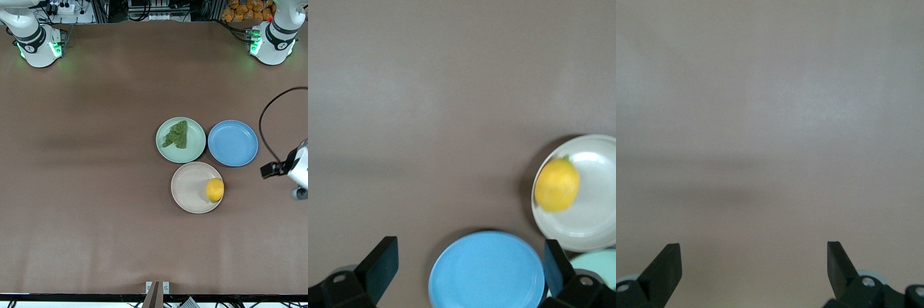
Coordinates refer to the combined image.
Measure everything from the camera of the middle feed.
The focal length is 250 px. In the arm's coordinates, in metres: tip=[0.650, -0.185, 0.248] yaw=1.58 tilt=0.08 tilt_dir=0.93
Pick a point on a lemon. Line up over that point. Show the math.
Lemon: at (557, 185)
Spot straight below the gripper: (470, 173)
Gap right in the picture ≈ 0.126 m
Gap up in the picture ≈ -0.009 m
Picture right, in the arm's axes = (cos(yaw), sin(yaw)) = (cos(1.58), sin(1.58)) = (-0.009, 1.000)
Picture up, in the arm's axes = (-sin(yaw), cos(yaw)) = (-1.000, -0.009)
Move = gap right × picture right + gap up × picture up = 0.126 × (-0.009, 1.000) + (-0.009) × (-1.000, -0.009) = (0.008, 0.126) m
New position = tip + move = (0.650, -0.185) + (0.008, 0.126) = (0.658, -0.059) m
Distance to move = √(0.008² + 0.126²) = 0.126 m
Lined up to begin with (within 0.02 m)? 0.126 ≥ 0.02, so no
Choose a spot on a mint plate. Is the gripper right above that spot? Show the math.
Mint plate: at (613, 265)
Spot straight below the gripper: (470, 173)
Gap right in the picture ≈ 0.257 m
Gap up in the picture ≈ -0.183 m
Picture right, in the arm's axes = (cos(yaw), sin(yaw)) = (cos(1.58), sin(1.58)) = (-0.009, 1.000)
Picture up, in the arm's axes = (-sin(yaw), cos(yaw)) = (-1.000, -0.009)
Move = gap right × picture right + gap up × picture up = 0.257 × (-0.009, 1.000) + (-0.183) × (-1.000, -0.009) = (0.181, 0.259) m
New position = tip + move = (0.650, -0.185) + (0.181, 0.259) = (0.831, 0.074) m
Distance to move = √(0.181² + 0.259²) = 0.316 m
Lined up (within 0.02 m)? 0.316 ≥ 0.02, so no
